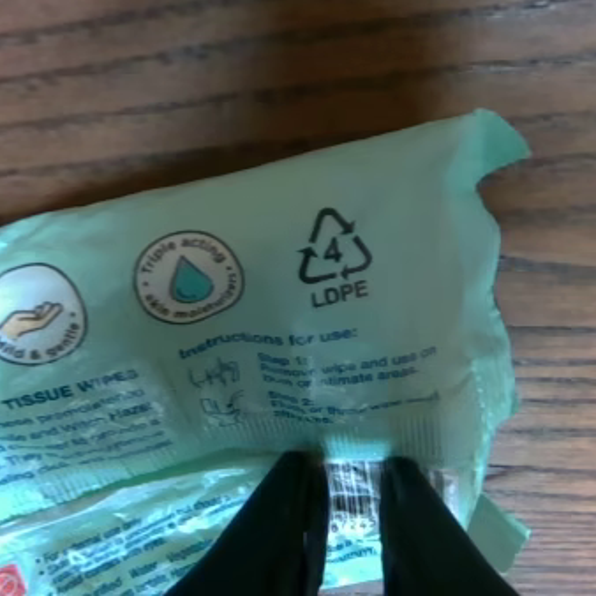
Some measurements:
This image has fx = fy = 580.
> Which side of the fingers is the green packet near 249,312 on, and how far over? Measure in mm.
Left 12 millimeters.
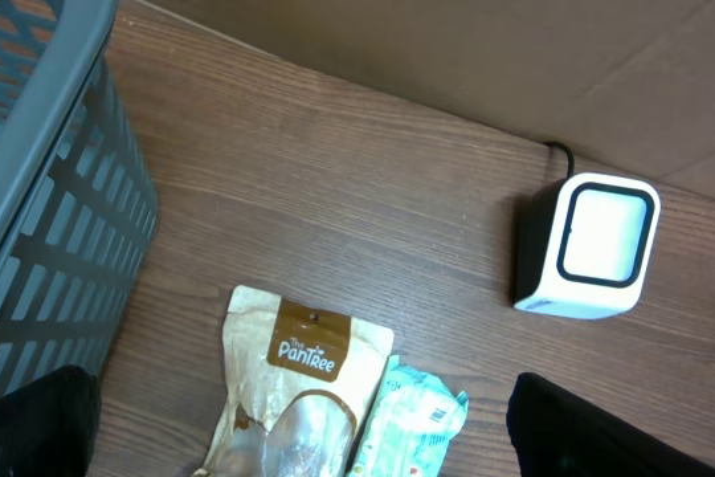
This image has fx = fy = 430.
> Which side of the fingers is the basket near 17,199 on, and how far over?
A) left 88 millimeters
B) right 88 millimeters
A
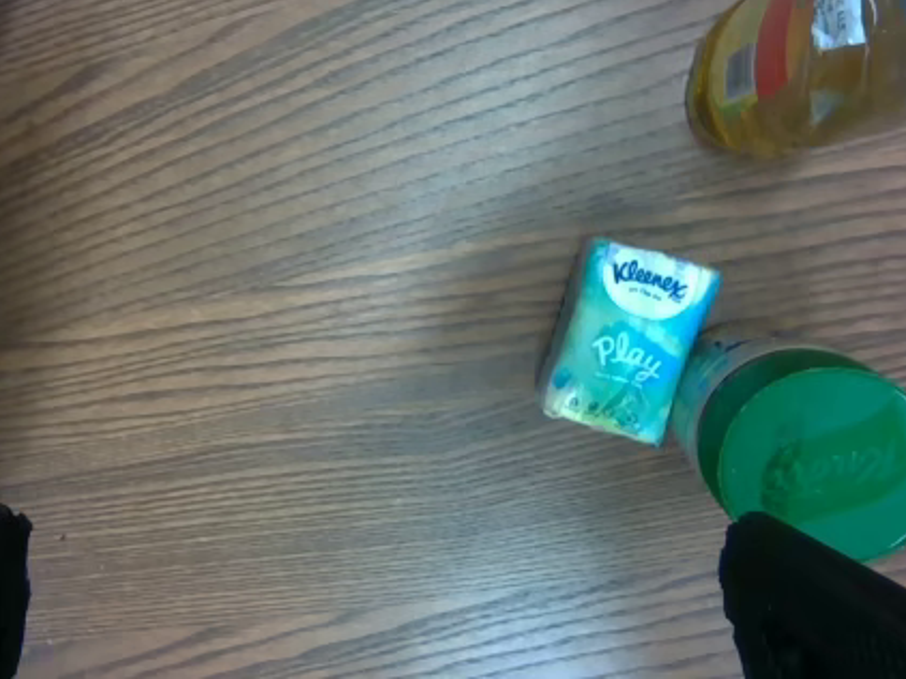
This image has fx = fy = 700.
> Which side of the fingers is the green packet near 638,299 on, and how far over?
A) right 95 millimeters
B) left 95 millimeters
A
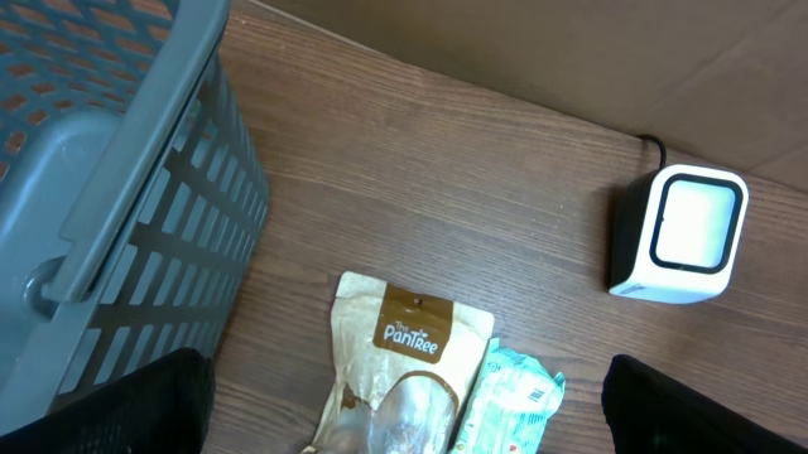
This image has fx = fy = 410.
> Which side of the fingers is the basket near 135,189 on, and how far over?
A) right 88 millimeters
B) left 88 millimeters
B
